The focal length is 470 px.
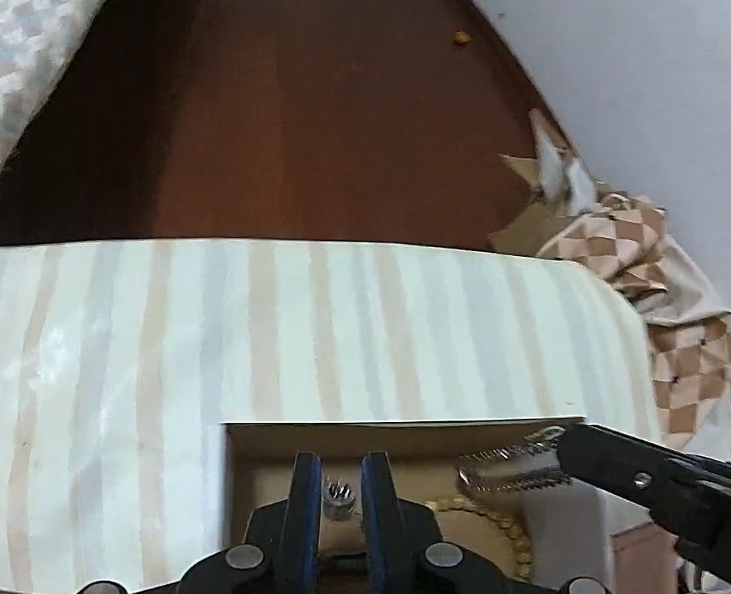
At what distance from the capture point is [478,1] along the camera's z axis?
58.51 inches

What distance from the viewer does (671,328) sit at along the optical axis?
64.2 centimetres

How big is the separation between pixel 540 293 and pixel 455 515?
0.173m

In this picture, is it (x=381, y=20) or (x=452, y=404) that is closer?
(x=452, y=404)

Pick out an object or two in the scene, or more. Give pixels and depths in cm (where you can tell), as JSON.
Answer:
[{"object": "small silver pendant", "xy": [337, 500]}, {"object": "striped cloth", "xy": [105, 361], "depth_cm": 23.4}, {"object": "open white cardboard box", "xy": [568, 511], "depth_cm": 20.8}, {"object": "beaded bracelet", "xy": [514, 532]}]

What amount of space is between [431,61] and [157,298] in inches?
51.76

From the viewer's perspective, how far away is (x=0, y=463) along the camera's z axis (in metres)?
0.188

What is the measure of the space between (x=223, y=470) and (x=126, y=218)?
2.554 ft

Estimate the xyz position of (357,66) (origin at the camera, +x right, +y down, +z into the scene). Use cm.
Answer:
(-1.4, -65.3, 119.9)

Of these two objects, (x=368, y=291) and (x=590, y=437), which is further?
(x=368, y=291)

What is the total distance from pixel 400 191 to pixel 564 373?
74.0cm

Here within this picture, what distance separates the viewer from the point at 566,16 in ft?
3.428

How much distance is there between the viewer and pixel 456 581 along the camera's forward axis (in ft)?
0.221

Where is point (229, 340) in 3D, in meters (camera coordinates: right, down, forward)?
(-0.078, 0.024, 0.259)

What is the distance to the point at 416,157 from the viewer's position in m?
1.051

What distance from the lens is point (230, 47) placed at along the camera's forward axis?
3.732 feet

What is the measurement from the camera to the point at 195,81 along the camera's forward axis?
103.2 centimetres
